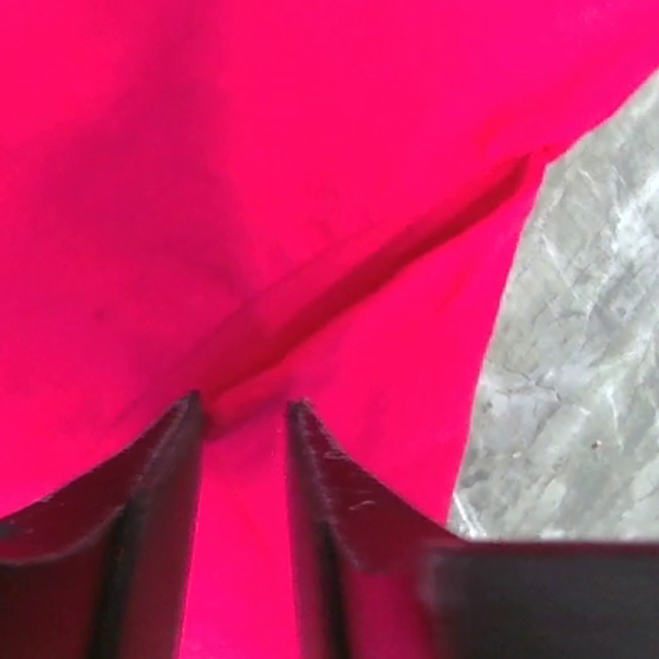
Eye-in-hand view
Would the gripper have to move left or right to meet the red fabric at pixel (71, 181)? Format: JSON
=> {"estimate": "left"}
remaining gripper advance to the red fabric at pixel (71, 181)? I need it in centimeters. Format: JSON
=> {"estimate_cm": 2.7}
